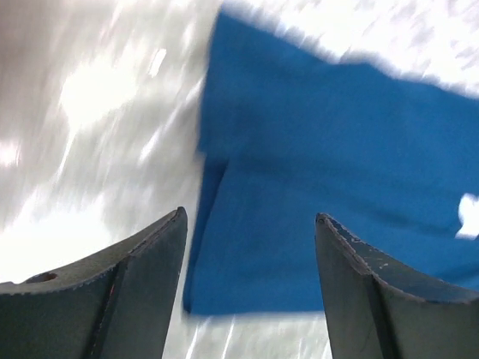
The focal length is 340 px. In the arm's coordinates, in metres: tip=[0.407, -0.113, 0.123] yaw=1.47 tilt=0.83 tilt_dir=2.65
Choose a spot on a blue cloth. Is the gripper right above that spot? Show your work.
Blue cloth: at (425, 169)
Where the gripper would land: (200, 184)
Error right in the image ≈ 0.211 m
Error up in the image ≈ 0.007 m
Image right, in the arm's axes = (cos(yaw), sin(yaw)) = (cos(1.47), sin(1.47)) = (0.101, 0.995)
Image up, in the arm's axes = (-sin(yaw), cos(yaw)) = (-0.995, 0.101)
Move = error right × image right + error up × image up = 0.211 × (0.101, 0.995) + 0.007 × (-0.995, 0.101) = (0.014, 0.211) m
Target = tip + move = (0.407, -0.113) + (0.014, 0.211) = (0.421, 0.098) m
Distance to move = √(0.014² + 0.211²) = 0.211 m
Lined up (within 0.02 m)? 0.211 ≥ 0.02, so no
